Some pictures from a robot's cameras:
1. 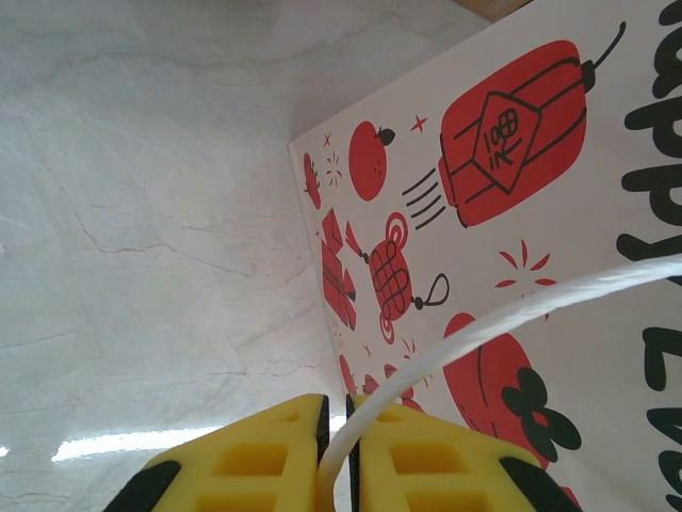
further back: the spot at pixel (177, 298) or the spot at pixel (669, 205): The spot at pixel (177, 298)
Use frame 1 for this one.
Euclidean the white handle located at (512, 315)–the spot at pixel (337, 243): 18.9 centimeters
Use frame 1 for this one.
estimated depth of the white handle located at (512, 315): 6.4 centimeters
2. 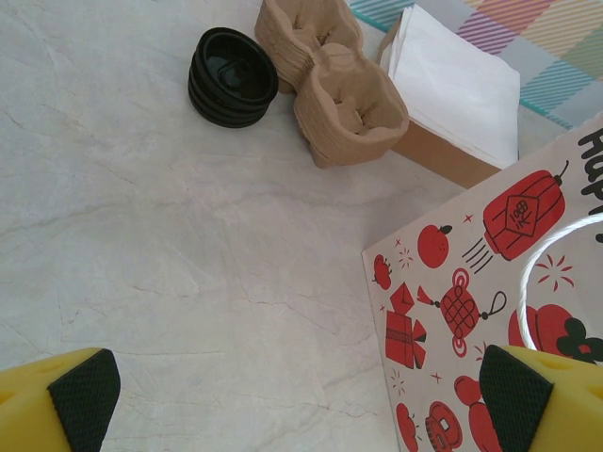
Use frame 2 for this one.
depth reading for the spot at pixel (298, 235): 39.3 centimeters
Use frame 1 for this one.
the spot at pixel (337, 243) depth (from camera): 25.1 centimeters
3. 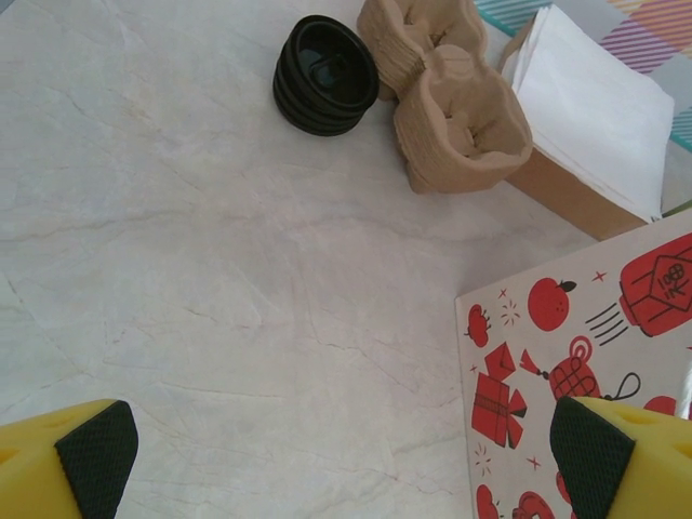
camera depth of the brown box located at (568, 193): 44.8 centimeters
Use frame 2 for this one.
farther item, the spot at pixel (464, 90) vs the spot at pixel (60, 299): The spot at pixel (464, 90)
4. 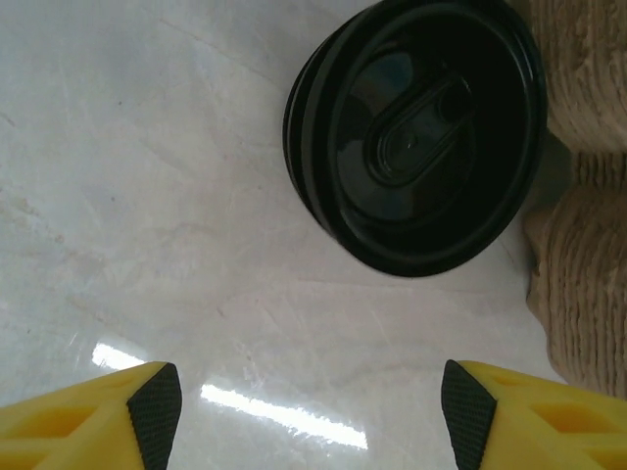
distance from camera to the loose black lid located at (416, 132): 13.7 centimeters
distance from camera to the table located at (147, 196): 16.7 centimeters
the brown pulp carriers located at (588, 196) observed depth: 14.3 centimeters
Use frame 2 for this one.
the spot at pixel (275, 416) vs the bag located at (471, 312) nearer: The bag located at (471, 312)
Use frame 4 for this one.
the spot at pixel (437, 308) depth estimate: 20.2 centimeters
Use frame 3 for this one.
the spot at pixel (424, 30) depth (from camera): 42.2 centimeters
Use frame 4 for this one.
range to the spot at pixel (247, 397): 19.5 centimeters
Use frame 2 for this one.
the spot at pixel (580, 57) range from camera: 60.6 centimeters
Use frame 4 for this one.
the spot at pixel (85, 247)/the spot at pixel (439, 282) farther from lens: The spot at pixel (439, 282)
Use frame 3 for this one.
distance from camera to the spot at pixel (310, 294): 35.0 centimeters
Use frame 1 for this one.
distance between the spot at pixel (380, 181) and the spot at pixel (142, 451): 22.6 centimeters
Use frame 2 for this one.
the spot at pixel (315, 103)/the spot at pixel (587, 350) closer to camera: The spot at pixel (587, 350)
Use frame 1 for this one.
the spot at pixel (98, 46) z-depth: 24.7 centimeters
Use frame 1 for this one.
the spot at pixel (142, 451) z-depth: 26.4 centimeters
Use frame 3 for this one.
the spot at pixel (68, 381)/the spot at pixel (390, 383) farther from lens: The spot at pixel (390, 383)
